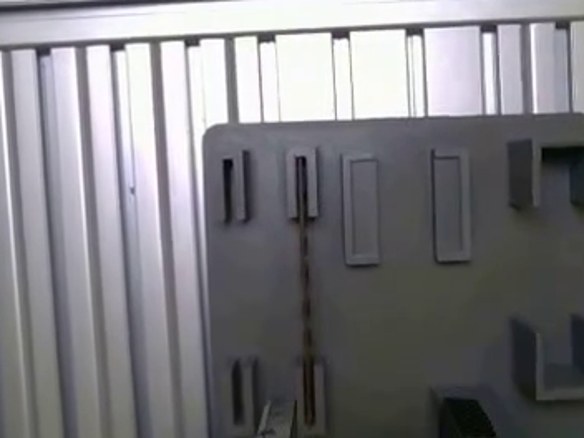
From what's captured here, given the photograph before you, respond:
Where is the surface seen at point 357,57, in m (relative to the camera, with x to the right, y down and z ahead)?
(0.035, -0.085, 0.346)

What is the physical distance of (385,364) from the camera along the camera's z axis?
0.347 metres

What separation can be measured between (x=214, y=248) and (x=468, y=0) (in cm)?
18.7

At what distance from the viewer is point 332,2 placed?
0.346 metres

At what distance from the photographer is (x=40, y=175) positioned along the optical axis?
13.97 inches

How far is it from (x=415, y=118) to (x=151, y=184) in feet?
0.471

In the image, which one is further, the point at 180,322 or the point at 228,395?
the point at 180,322

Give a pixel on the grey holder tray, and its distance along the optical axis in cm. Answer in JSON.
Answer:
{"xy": [483, 312], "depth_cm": 34.3}

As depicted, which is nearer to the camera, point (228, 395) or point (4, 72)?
point (228, 395)

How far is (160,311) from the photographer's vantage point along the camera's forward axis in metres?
0.357

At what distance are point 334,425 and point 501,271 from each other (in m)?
0.121

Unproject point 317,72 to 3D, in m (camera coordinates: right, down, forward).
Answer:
(0.014, -0.078, 0.348)

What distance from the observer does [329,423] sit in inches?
13.76

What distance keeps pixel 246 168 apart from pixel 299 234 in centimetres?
4.4

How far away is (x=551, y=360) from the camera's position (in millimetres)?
342

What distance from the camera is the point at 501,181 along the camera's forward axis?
0.339 metres

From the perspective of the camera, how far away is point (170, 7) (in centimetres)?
34.9
